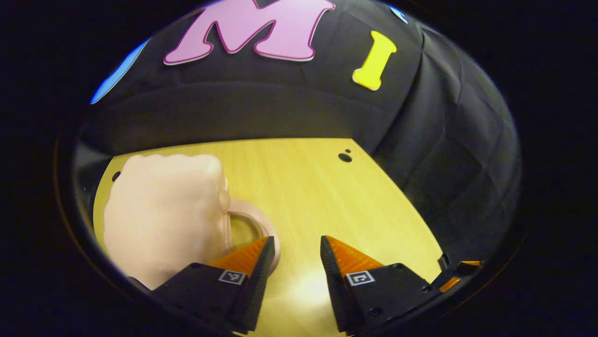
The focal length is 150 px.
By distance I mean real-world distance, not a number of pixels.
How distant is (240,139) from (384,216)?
20.80 inches

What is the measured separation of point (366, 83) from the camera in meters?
0.388

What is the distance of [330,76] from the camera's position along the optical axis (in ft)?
1.126

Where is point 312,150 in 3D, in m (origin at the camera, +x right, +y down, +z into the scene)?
(0.049, -0.090, 0.528)

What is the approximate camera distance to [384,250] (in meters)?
0.284

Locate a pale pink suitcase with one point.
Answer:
(163, 215)

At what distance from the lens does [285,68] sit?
28.9 centimetres

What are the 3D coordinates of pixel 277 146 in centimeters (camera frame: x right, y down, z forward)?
(-7.4, -9.7, 49.3)

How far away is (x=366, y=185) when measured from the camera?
0.454 meters

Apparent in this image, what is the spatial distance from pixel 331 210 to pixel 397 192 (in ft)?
1.000

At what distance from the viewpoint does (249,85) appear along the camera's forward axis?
0.993ft

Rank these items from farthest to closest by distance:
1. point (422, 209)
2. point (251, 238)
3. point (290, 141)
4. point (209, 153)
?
point (422, 209) → point (290, 141) → point (209, 153) → point (251, 238)

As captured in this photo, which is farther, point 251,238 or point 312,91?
point 312,91

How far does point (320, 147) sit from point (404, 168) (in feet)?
1.982

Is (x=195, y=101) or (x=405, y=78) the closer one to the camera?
(x=195, y=101)

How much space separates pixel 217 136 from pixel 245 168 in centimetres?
15.9

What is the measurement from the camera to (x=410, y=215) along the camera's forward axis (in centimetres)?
38.8

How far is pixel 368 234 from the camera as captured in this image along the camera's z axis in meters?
0.318

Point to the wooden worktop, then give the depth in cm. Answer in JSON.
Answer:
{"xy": [308, 187], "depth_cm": 39.6}
